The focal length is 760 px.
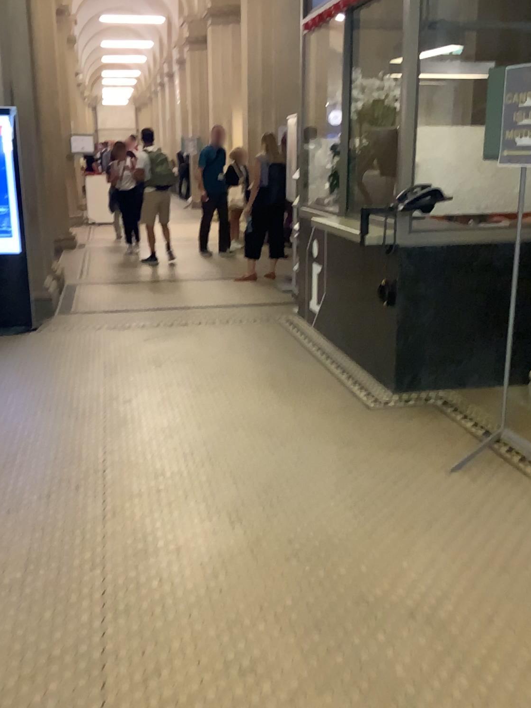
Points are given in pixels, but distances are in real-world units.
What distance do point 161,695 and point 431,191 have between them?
3302mm

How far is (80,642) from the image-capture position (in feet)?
7.59

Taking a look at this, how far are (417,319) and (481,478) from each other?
142 centimetres

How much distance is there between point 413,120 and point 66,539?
3017 millimetres

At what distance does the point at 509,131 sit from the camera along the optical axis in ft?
10.8

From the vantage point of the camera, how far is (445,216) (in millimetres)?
4544

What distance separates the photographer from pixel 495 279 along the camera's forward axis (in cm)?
467

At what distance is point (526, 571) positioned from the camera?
2.71 meters

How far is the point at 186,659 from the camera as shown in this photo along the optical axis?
2242 millimetres

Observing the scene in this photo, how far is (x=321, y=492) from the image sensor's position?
3.34 m

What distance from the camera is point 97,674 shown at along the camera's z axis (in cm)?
218

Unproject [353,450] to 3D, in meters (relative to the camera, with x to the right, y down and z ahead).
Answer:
(0.44, 0.48, 3.80)

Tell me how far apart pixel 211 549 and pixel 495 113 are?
7.24ft

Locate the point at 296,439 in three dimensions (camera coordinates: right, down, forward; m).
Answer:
(0.16, 0.44, 3.93)

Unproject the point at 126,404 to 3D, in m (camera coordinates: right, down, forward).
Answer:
(-0.82, 0.29, 4.42)

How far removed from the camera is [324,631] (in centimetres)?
238

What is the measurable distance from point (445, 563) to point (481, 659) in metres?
0.53

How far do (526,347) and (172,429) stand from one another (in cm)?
230
